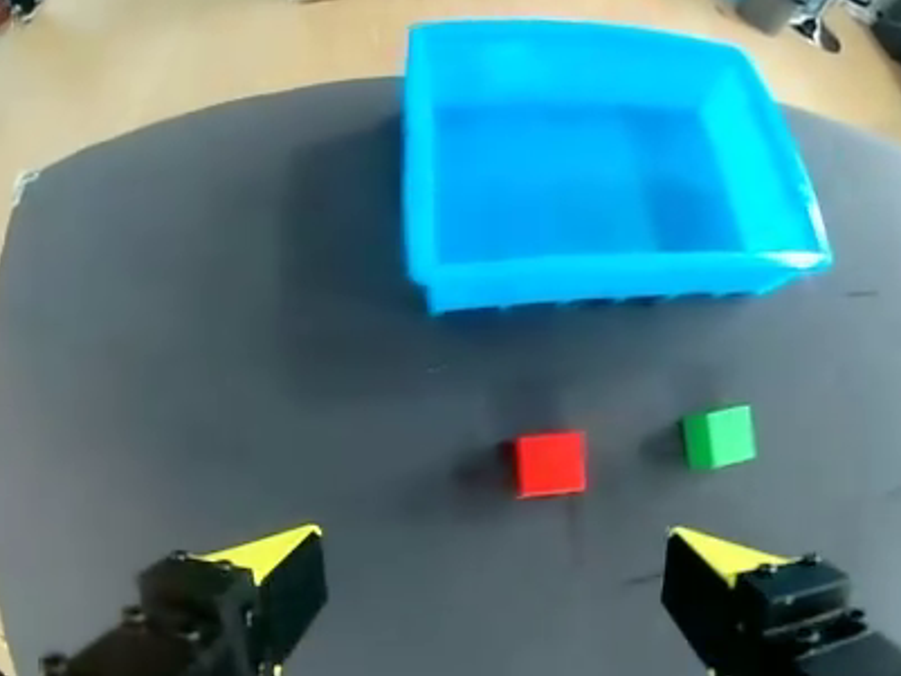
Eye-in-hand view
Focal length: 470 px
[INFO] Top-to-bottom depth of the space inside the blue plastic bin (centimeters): 6.9
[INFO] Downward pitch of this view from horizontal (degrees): 75
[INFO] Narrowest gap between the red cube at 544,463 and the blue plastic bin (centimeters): 6.4
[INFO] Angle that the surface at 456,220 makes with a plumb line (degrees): 88
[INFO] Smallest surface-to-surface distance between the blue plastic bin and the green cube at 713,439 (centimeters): 6.3
